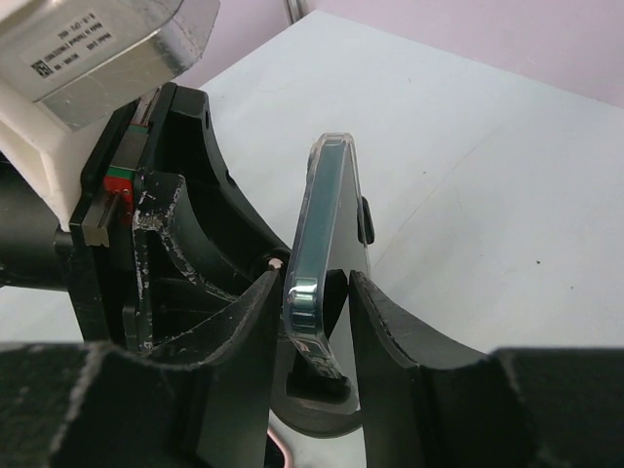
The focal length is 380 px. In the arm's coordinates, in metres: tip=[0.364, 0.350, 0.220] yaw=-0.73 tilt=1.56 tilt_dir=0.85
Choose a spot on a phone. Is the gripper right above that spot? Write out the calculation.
Phone: pixel (330, 249)
Going straight down, the gripper lands at: (313, 279)
Gap right in the image: about 0.010 m
Gap up in the image: about -0.001 m
Image right, in the arm's axes = (cos(yaw), sin(yaw)) = (cos(-0.73), sin(-0.73)) = (0.745, -0.667)
Image up, in the arm's axes = (-sin(yaw), cos(yaw)) = (0.667, 0.745)
Move = gap right * image right + gap up * image up = 0.010 * (0.745, -0.667) + (-0.001) * (0.667, 0.745) = (0.007, -0.007) m
New position = tip + move = (0.364, 0.350) + (0.007, -0.007) = (0.371, 0.343) m
Distance to move = sqrt(0.007^2 + (-0.007)^2) = 0.010 m
Lined up (within 0.02 m)? 0.010 < 0.02, so yes
